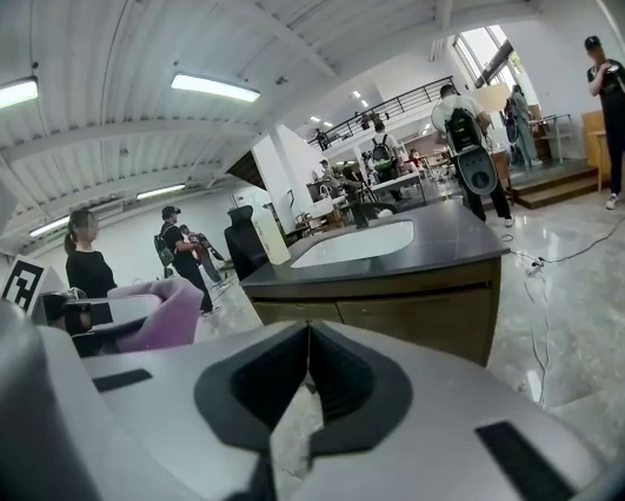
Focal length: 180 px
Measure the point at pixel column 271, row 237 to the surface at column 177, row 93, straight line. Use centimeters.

259 cm

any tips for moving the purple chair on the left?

go slow, watch for the people nearby

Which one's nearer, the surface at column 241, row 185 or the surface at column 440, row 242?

the surface at column 440, row 242

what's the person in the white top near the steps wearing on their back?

A large dark pack with green on it is on their back.

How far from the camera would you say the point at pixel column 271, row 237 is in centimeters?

69 cm

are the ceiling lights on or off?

on

